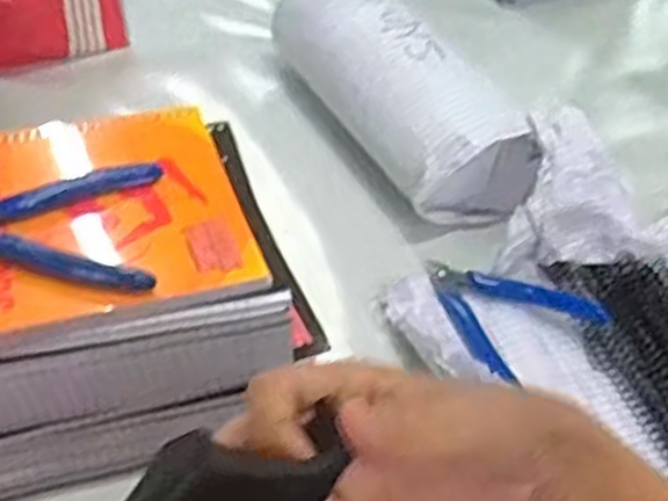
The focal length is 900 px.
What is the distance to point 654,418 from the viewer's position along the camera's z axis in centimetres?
54.8

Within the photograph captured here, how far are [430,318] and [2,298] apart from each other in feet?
0.92

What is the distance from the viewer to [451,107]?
63.0 cm

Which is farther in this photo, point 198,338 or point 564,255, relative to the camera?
point 564,255

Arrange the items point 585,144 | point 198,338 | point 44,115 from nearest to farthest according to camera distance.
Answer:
1. point 198,338
2. point 585,144
3. point 44,115

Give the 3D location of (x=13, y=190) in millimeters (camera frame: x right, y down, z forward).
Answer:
(-171, -32, 470)

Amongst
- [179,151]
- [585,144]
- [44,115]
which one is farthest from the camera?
[44,115]

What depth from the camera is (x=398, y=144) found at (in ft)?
2.06

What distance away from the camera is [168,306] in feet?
1.42

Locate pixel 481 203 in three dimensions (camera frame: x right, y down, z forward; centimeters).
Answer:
(10.3, -3.3, 63.7)

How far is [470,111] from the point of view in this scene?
626mm

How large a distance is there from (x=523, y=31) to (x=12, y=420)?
611mm

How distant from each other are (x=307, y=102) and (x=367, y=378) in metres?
0.42

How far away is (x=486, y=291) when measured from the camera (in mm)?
603

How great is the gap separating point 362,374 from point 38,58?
0.52 meters

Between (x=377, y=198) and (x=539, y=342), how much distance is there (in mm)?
165

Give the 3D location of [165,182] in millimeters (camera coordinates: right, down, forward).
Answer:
(-91, -37, 480)

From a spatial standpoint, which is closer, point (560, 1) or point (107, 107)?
point (107, 107)

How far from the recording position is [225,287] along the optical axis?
0.44m

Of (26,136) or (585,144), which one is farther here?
(585,144)

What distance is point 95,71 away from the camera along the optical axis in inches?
30.59

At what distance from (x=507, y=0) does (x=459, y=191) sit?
1.109ft

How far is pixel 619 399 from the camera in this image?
1.837 feet
